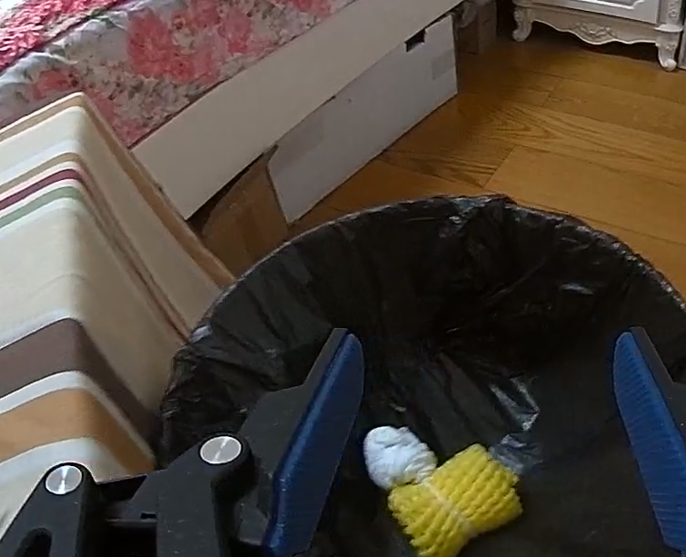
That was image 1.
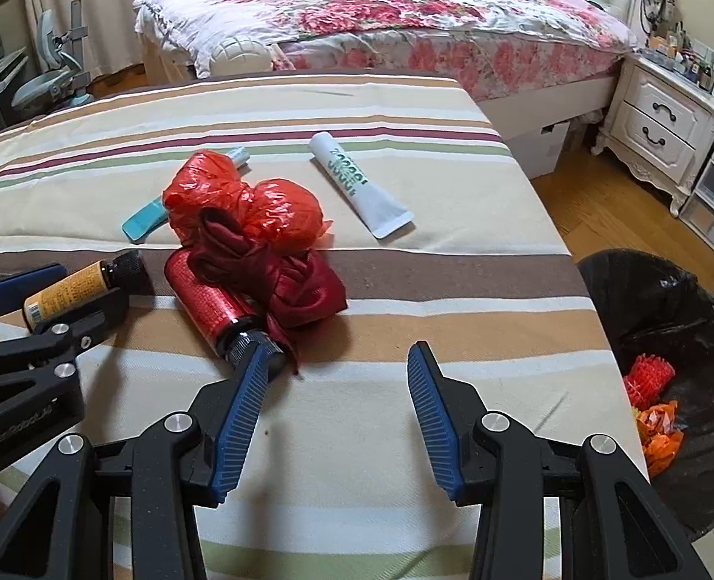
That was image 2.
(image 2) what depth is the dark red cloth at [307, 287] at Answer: ~14.2 cm
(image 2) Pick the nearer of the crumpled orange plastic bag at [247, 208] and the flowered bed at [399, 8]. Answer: The crumpled orange plastic bag
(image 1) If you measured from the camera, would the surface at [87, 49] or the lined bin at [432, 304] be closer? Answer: The lined bin at [432, 304]
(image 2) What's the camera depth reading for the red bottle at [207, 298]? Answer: ~14.0 cm
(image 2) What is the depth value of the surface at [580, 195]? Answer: ~124.2 cm
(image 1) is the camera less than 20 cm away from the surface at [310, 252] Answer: No
